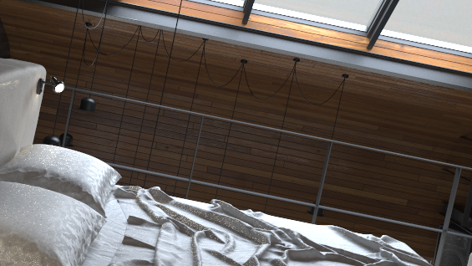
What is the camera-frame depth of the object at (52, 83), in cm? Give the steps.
Edge pixels: (36, 85), (64, 84)
Real size across the view ≈ 14.4 cm
Size in pixels = sqrt((64 - 36)^2 + (85 - 84)^2) = 28 px
Focal length ≈ 740 px
Depth = focal length * real size / size in pixels = 740 * 14.4 / 28 = 380.6 cm
